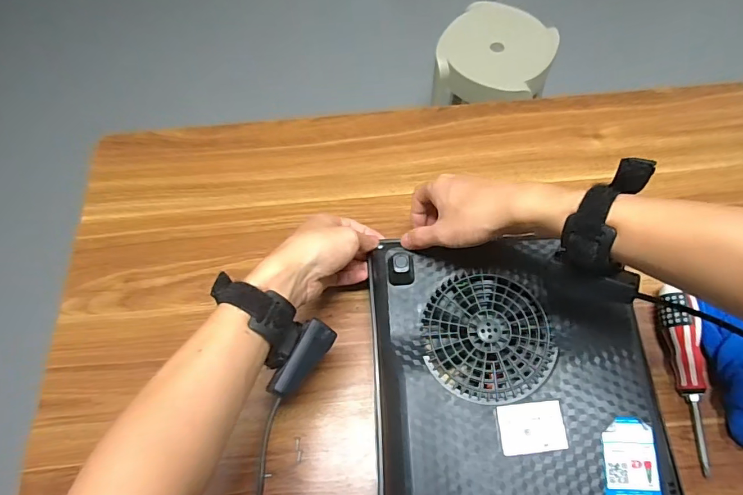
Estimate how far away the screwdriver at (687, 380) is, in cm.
43.6
